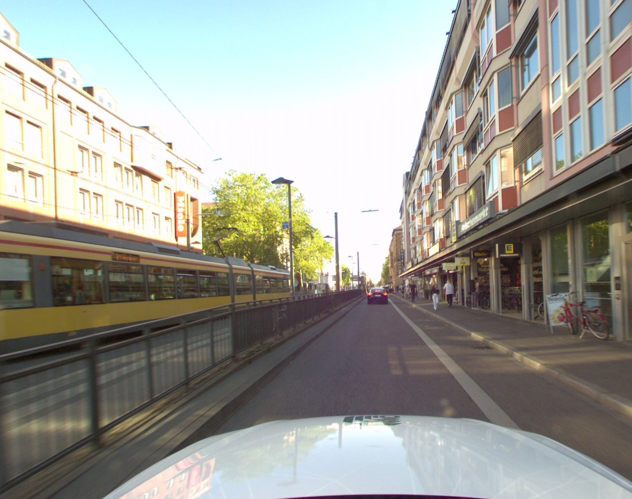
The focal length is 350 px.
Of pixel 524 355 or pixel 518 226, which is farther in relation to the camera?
pixel 518 226

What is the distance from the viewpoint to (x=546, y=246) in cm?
992

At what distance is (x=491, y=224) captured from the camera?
516 inches

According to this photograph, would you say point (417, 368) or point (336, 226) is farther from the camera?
point (336, 226)

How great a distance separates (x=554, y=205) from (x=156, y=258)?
1322 cm

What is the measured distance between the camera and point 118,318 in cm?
1165

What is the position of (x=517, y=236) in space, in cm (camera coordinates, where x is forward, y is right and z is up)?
(1057, 663, 44)

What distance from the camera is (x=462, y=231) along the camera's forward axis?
15693 millimetres

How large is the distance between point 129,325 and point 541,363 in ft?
39.1

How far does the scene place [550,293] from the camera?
9.64 metres

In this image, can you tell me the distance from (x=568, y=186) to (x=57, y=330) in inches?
496

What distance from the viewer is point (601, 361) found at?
527cm

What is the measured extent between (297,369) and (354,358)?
1553mm

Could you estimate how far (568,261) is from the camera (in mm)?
8357

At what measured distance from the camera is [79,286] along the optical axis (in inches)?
536

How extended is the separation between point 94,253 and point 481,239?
1322 cm

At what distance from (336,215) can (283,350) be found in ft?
55.6

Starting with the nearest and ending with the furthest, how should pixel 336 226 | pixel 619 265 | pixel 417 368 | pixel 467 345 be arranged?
pixel 417 368 → pixel 619 265 → pixel 467 345 → pixel 336 226

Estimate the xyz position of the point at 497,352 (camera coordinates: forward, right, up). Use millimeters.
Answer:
(7307, 4219, -2346)

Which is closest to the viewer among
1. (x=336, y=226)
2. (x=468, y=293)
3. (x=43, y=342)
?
(x=43, y=342)

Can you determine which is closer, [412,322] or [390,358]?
[390,358]

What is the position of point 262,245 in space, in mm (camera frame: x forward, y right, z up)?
(58236, -8139, 412)

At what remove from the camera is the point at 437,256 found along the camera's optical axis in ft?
75.8
